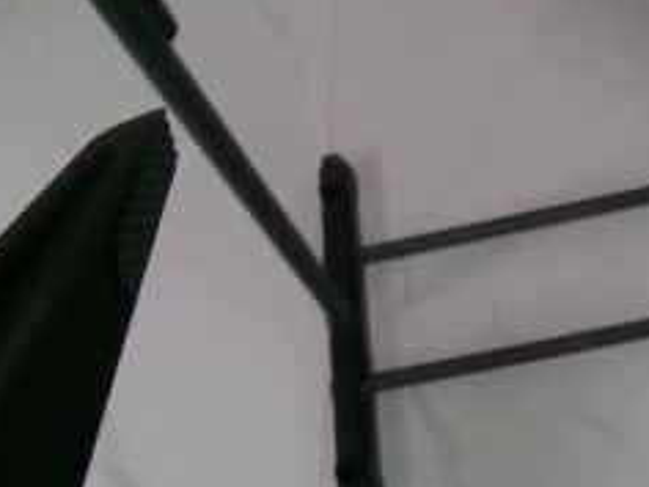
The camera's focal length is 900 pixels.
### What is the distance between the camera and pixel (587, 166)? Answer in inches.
36.4 in.

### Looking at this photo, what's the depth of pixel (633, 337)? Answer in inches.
32.5 in.

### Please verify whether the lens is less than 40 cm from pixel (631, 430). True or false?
False.

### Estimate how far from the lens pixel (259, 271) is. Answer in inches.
39.2 in.

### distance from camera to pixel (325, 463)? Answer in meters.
0.872 m.

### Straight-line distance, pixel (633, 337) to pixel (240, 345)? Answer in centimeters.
40.0 cm.

